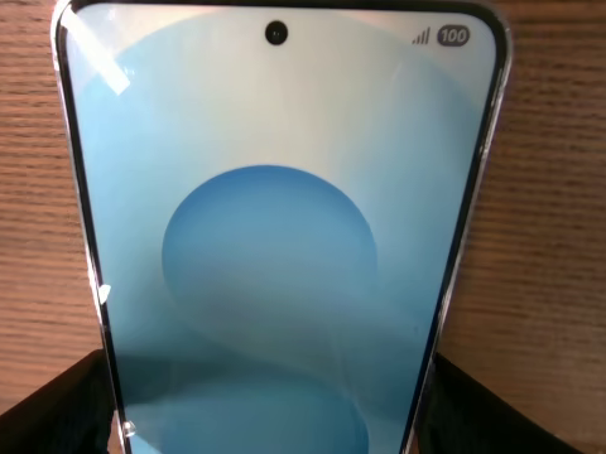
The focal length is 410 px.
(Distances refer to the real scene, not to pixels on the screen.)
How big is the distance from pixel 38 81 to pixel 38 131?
0.010 meters

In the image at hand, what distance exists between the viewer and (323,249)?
3.20 inches

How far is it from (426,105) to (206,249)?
0.048m

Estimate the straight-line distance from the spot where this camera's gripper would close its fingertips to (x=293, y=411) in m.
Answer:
0.012

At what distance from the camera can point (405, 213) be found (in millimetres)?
79

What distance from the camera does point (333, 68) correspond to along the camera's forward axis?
69mm

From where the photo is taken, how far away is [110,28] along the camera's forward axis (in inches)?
2.57

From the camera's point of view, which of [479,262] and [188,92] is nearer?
[188,92]

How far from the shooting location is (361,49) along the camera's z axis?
6.8 cm

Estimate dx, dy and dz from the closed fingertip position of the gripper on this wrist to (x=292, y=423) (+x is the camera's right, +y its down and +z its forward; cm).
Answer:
(0.6, 1.3, 0.3)

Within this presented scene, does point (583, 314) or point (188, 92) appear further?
point (583, 314)

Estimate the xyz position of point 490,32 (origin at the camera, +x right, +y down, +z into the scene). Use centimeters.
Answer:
(3.0, -3.2, 6.8)

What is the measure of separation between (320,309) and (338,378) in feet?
0.062

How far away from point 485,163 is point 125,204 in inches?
2.75

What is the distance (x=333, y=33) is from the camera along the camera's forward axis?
6.7 cm

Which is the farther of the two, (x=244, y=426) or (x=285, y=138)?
(x=244, y=426)

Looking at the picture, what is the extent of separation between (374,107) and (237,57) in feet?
0.081

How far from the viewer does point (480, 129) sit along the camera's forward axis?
0.243 ft

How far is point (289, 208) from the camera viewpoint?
78 mm

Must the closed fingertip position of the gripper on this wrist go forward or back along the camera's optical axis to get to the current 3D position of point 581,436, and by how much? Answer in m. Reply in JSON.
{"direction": "forward", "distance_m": 0.018}

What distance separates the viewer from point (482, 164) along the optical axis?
81 mm

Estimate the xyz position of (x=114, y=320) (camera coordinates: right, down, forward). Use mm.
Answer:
(-41, 20, 85)

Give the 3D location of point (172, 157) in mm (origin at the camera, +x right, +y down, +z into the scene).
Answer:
(-24, -13, 73)

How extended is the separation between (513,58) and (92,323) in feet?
0.364

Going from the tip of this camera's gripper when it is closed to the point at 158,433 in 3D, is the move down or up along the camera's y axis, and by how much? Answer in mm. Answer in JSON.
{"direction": "down", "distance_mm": 17}

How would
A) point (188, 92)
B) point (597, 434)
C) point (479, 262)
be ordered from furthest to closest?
point (597, 434) > point (479, 262) > point (188, 92)

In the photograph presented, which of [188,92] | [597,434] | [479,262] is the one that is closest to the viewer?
[188,92]
